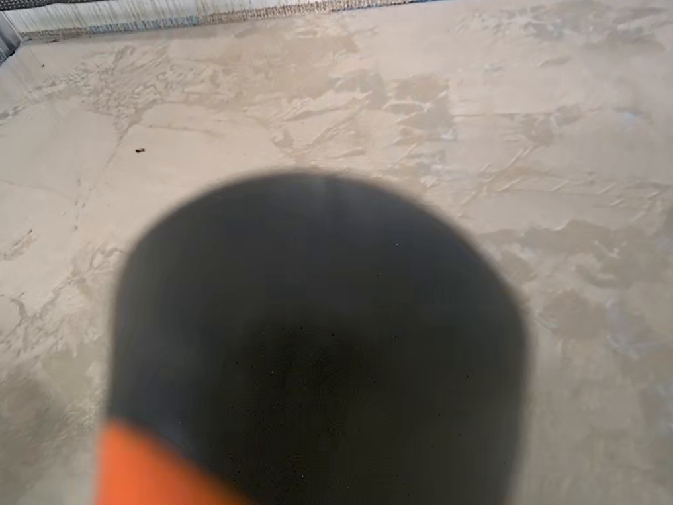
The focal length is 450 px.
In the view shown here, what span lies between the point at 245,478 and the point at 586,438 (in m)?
0.12

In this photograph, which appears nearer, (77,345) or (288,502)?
(288,502)

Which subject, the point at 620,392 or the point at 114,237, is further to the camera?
the point at 114,237

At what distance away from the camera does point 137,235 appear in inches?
9.66

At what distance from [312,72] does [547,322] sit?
20.4 centimetres

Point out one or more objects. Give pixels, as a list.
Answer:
- orange-and-black screwdriver handle (316, 388)

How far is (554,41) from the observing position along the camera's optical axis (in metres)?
0.27

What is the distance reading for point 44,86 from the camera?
14.90 inches

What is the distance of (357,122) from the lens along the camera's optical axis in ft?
0.86

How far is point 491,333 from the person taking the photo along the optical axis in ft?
0.60

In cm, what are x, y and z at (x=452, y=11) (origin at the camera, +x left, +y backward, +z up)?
(-7.3, -30.6, 14.9)

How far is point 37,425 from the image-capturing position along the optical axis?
7.44 inches

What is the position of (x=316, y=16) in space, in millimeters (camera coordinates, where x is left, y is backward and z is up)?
(17, -340, 171)

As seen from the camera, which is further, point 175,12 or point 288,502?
point 175,12

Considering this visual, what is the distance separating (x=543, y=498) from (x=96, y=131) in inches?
13.17

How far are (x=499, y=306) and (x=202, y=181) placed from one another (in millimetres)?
170

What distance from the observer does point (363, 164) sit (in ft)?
0.80

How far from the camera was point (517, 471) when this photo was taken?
0.16 m
